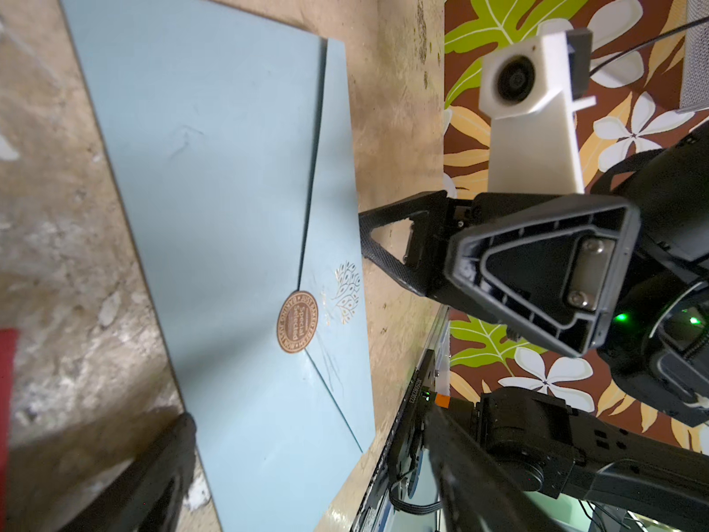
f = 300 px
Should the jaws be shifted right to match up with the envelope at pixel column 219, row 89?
Nope.
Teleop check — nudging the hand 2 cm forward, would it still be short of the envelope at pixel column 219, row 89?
Yep.
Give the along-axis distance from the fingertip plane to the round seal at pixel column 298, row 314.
2.3 in or so.
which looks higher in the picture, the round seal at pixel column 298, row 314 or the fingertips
In the picture, the round seal at pixel column 298, row 314 appears higher than the fingertips.
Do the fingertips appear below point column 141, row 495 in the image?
Nope.
